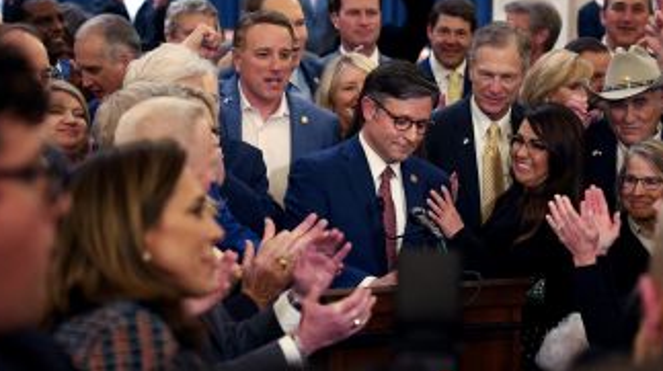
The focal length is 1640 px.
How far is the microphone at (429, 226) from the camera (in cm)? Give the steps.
Edge pixels: (413, 207), (447, 249)
Actual span across the line of sight ≈ 17.5 cm
Span in the image = √((447 - 413)² + (249 - 207)²) = 54 px
Depth = focal length · actual span / span in the image = 1640 · 17.5 / 54 = 531.5 cm
